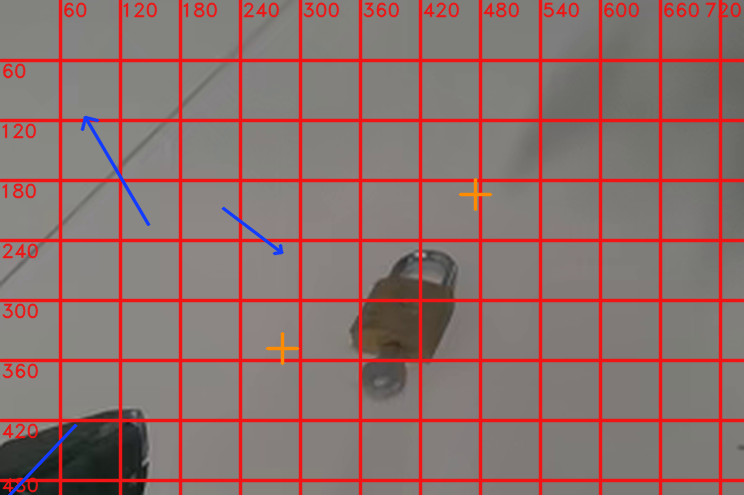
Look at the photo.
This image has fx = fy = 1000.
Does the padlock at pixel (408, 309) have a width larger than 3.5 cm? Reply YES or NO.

NO.

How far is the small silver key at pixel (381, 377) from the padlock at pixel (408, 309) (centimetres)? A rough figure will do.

2 cm.

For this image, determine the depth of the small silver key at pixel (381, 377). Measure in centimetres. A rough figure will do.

27 cm.

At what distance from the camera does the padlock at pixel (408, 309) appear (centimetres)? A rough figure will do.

28 cm.

